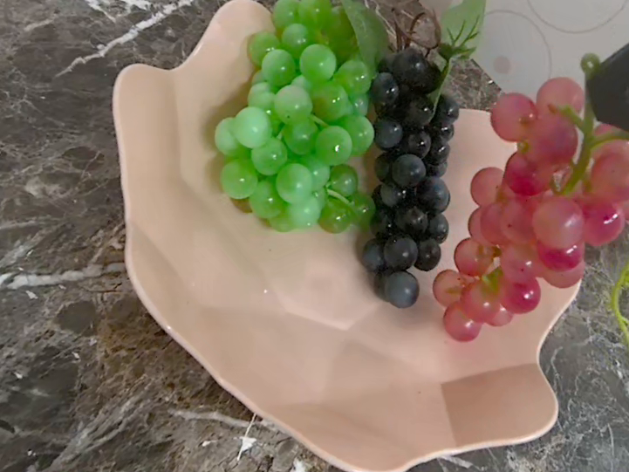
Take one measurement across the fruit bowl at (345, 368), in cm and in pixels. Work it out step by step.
Physical size ≈ 22.4 cm
Edge pixels: (116, 82), (516, 442)
Apparent size = √((516 - 116)² + (442 - 82)²) = 538 px
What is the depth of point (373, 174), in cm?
35.7
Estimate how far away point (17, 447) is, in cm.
22.4
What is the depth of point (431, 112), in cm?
32.8
